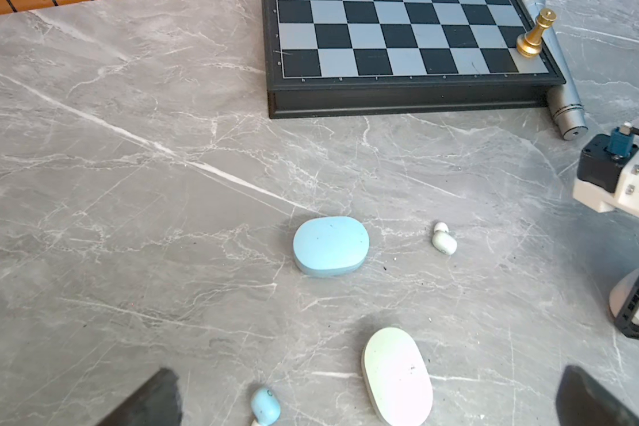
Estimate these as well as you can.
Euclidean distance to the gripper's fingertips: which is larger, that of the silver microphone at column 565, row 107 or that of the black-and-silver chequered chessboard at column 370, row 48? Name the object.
silver microphone
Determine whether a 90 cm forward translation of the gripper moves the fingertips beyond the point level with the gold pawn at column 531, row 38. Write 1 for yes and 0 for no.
1
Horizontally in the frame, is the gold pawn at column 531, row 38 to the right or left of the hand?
right
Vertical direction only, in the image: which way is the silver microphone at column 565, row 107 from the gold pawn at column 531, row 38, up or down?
down
